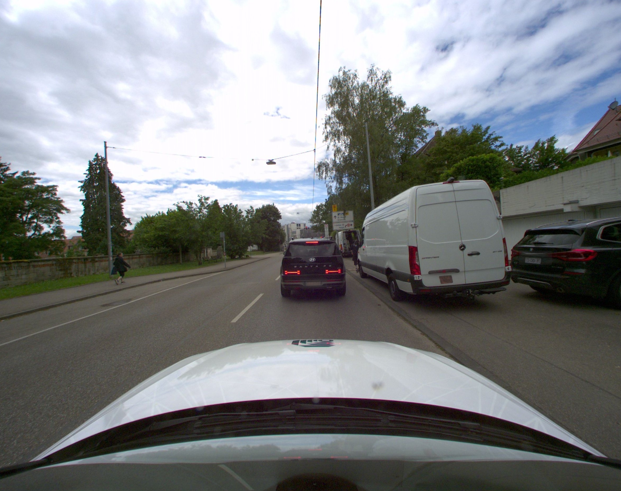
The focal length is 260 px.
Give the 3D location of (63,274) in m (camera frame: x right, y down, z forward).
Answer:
(-15.28, 1.74, 15.69)

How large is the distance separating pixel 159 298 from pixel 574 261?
10.8 m

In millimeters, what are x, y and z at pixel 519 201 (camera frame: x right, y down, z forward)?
(9210, -1928, 11310)

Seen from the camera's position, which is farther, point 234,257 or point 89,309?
point 234,257

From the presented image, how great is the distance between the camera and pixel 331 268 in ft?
22.2

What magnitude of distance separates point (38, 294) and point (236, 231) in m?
22.7

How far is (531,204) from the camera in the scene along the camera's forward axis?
10688 mm

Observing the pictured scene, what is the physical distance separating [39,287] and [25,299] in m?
3.49

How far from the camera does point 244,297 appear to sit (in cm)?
747

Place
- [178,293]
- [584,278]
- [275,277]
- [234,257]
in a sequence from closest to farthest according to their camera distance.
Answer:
1. [584,278]
2. [178,293]
3. [275,277]
4. [234,257]

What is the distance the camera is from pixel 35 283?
44.9 ft

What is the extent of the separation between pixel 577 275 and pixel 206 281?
12903mm

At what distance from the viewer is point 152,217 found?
31270 mm

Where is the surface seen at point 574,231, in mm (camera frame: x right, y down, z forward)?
(4914, -263, 4795)

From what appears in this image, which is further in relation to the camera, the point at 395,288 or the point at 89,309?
the point at 89,309

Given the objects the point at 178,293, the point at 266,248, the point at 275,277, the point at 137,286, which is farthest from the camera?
the point at 266,248

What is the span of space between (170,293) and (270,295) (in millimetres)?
4508

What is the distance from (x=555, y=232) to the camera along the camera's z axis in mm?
5111

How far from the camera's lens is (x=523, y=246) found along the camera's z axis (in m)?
5.60

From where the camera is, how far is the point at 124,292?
10.9 m

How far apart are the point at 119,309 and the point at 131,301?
1.29 meters

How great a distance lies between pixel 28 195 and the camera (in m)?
39.2

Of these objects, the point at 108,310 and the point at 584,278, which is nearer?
the point at 584,278
